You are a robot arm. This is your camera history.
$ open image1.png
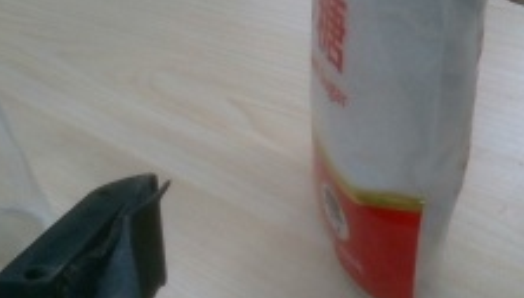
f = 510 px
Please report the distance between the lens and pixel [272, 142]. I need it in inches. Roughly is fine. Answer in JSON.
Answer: {"result_in": 11}
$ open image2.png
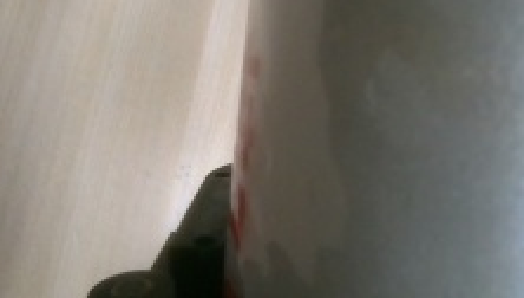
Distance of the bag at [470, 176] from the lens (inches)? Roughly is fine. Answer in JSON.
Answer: {"result_in": 2}
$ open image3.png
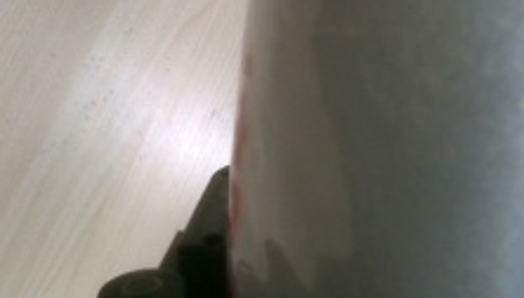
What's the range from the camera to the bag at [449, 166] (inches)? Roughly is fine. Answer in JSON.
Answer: {"result_in": 2}
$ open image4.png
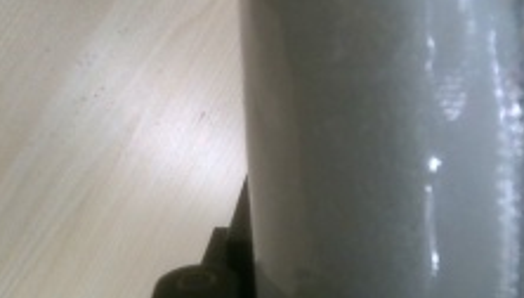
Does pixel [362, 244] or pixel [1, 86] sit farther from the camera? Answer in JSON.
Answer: {"result": "pixel [1, 86]"}
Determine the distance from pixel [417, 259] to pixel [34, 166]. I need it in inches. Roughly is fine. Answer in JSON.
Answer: {"result_in": 9}
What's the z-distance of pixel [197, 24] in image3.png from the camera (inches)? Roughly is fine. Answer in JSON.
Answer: {"result_in": 12}
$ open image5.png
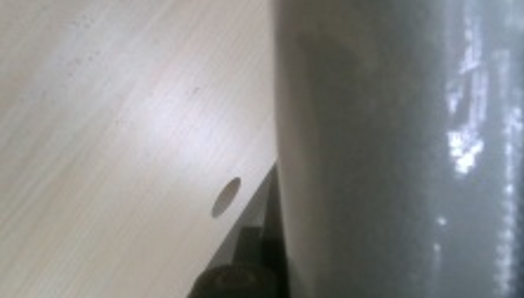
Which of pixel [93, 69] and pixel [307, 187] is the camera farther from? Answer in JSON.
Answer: {"result": "pixel [93, 69]"}
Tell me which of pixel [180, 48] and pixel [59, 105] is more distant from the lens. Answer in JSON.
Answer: {"result": "pixel [180, 48]"}
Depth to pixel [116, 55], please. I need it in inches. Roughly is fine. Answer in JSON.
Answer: {"result_in": 11}
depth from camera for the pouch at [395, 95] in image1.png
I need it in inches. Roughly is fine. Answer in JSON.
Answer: {"result_in": 5}
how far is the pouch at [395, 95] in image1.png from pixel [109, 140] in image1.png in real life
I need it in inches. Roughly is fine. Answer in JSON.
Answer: {"result_in": 8}
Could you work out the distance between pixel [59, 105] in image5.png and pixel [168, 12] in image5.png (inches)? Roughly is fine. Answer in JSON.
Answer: {"result_in": 3}
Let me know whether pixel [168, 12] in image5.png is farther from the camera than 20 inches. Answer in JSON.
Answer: {"result": false}
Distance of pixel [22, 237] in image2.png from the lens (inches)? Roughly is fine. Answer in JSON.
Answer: {"result_in": 7}
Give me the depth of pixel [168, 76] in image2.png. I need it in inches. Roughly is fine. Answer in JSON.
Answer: {"result_in": 9}
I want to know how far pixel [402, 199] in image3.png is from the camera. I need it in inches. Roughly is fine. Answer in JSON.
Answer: {"result_in": 2}
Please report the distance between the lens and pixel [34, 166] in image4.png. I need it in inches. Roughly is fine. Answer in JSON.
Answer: {"result_in": 10}
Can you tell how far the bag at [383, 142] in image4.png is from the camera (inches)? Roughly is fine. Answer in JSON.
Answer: {"result_in": 2}
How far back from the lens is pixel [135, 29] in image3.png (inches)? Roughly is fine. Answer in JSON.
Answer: {"result_in": 10}
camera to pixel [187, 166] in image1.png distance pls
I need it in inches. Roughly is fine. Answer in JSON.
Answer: {"result_in": 11}
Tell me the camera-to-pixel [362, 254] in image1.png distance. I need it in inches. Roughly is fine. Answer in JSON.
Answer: {"result_in": 7}
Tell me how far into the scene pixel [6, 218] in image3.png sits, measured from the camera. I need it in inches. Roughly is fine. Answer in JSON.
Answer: {"result_in": 9}
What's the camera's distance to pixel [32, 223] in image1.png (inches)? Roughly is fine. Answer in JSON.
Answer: {"result_in": 9}
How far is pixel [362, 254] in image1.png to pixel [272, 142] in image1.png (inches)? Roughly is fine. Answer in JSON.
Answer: {"result_in": 5}
